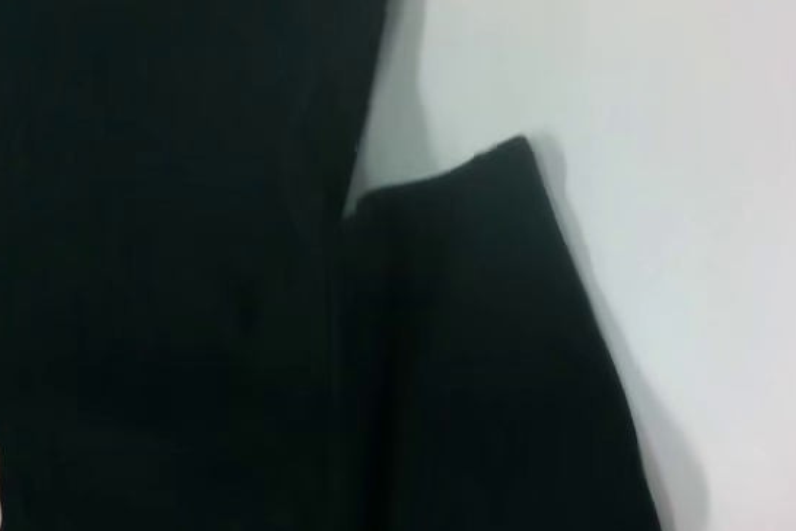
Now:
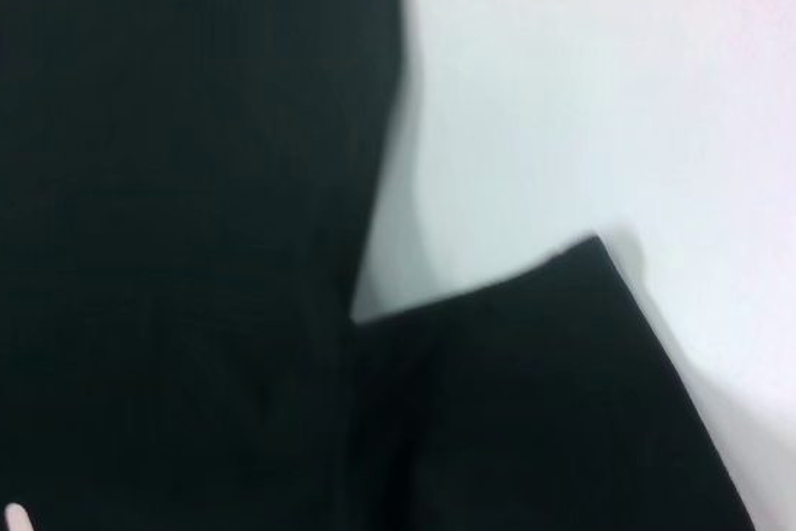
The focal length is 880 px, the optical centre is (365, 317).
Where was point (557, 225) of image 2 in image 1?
[579, 96]
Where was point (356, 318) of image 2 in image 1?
[347, 208]
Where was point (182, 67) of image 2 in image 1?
out of view
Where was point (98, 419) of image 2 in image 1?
[62, 325]
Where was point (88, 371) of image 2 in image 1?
[48, 273]
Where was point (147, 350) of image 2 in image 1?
[114, 249]
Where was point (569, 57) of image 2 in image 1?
out of view
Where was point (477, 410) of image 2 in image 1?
[488, 309]
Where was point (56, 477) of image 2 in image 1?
[18, 389]
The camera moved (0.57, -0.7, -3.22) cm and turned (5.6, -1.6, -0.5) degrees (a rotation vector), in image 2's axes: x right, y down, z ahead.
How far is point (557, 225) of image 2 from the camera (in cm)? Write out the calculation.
Same point in image 1: (579, 96)
Lens distortion: small
Without the rotation = (579, 96) rotated by (-5.6, 1.6, 0.5) degrees = (602, 186)
Disparity in x = 602 - 557 = 45 px
Pixels from centre = 602 - 365 = 237 px
Depth = (focal length * move right - pixels from centre * move ahead) / disparity = (880 * 0.57 - 237 * (-3.22)) / 45 = (501.6 - (-763.14)) / 45 = 1264.74 / 45 = 28.1 cm
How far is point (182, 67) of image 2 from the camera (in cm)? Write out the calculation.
Same point in image 1: out of view, so can't triangulate
Depth: about 40.9 cm
